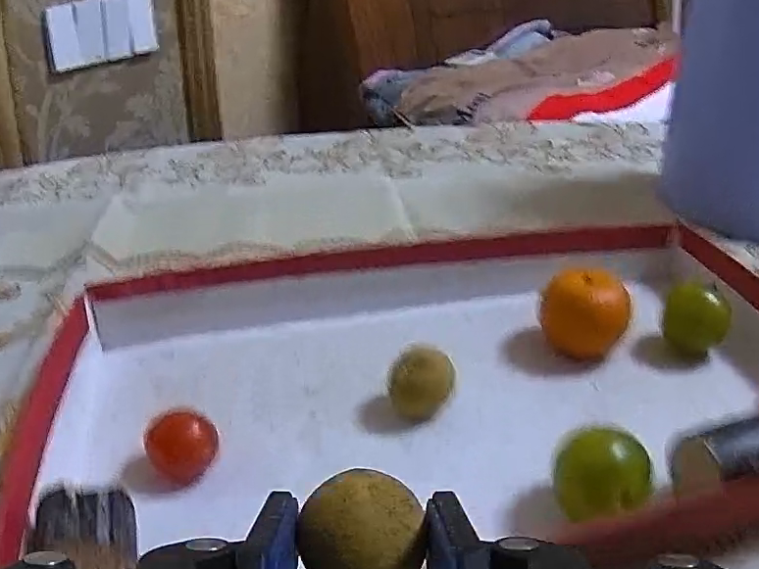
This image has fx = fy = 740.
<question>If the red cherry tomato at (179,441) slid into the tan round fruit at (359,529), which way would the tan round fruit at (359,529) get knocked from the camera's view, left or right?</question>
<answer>right</answer>
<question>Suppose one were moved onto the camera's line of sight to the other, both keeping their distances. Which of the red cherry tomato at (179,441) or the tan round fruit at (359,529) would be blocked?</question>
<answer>the red cherry tomato</answer>
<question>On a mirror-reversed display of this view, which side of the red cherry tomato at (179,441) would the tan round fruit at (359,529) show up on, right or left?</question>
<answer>left</answer>
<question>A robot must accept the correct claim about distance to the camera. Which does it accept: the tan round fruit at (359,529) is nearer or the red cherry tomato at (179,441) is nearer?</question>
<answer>the tan round fruit is nearer</answer>
